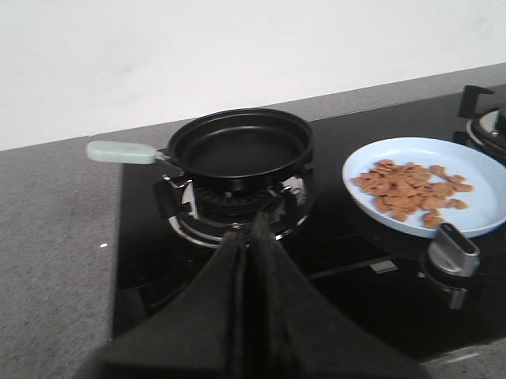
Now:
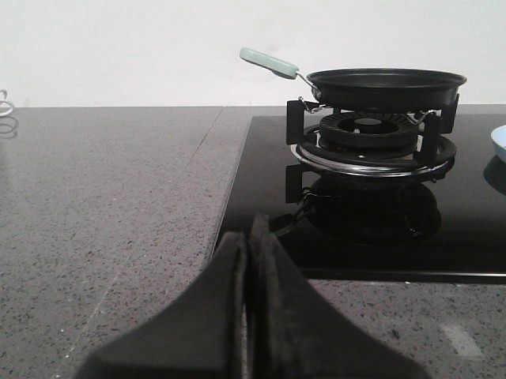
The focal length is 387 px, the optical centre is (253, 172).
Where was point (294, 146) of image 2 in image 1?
[171, 219]
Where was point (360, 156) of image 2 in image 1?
[234, 224]
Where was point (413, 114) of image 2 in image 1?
[272, 184]
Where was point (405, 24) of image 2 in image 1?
[259, 29]
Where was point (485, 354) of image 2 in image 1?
out of view
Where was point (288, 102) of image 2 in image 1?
[153, 186]
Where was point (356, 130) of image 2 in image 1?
[228, 193]
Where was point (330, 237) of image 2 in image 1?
hidden
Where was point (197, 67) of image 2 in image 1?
[46, 102]
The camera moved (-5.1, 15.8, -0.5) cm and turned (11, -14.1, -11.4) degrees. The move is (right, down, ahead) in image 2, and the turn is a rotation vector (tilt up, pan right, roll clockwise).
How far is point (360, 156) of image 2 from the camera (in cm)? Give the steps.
Same point in image 1: (234, 224)
Lens distortion: small
With the camera's turn undone = (234, 224) rotated by (-11, 14.1, 11.4) degrees = (313, 309)
Disparity in y = 309 - 156 = 153 px
Pixels from centre = 309 - 172 = 137 px
Depth = (focal length * move down - pixels from centre * move ahead) / disparity = (387 * 15.8 - 137 * (-0.5)) / 153 = (6114.6 - (-68.5)) / 153 = 6183.1 / 153 = 40.4 cm
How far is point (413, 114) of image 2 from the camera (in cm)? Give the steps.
Same point in image 1: (272, 184)
Lens distortion: small
With the camera's turn undone = (272, 184) rotated by (-11, 14.1, 11.4) degrees = (361, 276)
Disparity in y = 276 - 114 = 162 px
Pixels from centre = 276 - 172 = 104 px
Depth = (focal length * move down - pixels from centre * move ahead) / disparity = (387 * 15.8 - 104 * (-0.5)) / 162 = (6114.6 - (-52)) / 162 = 6166.6 / 162 = 38.1 cm
